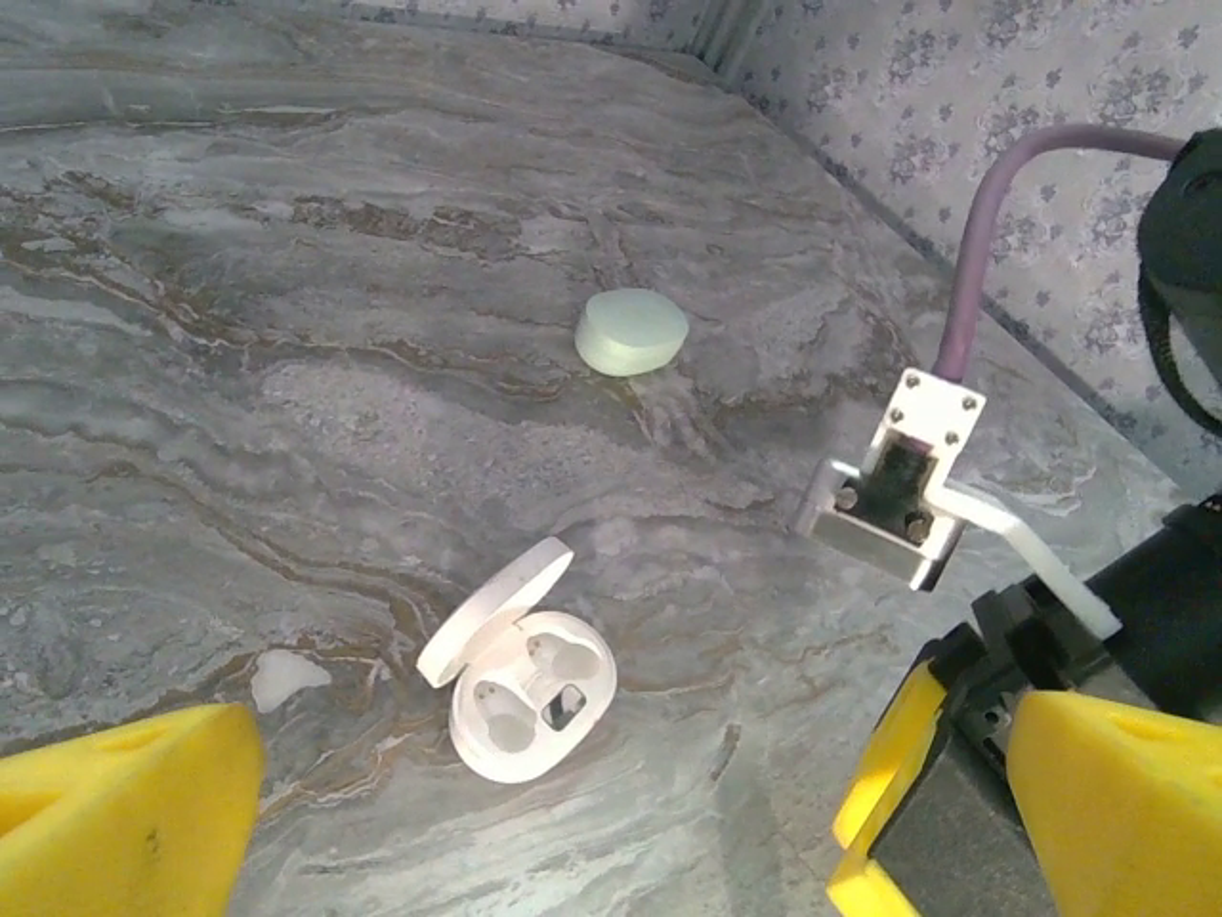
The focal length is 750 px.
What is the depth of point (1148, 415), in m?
0.611
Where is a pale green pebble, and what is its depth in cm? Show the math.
Pixel: (631, 329)
Edges: (577, 332), (686, 332)
Size in pixels = 686 − 577 = 109 px
Actual size ≈ 5.6 cm
Depth = focal length × actual size / size in pixels = 750 × 5.6 / 109 = 38.5 cm
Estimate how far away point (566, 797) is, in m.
0.233
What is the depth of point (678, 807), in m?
0.246
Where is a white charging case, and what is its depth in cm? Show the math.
Pixel: (537, 673)
Edges: (453, 702), (595, 632)
Size in pixels = √((595 − 453)² + (702 − 632)²) = 158 px
Actual size ≈ 5.3 cm
Depth = focal length × actual size / size in pixels = 750 × 5.3 / 158 = 25.2 cm
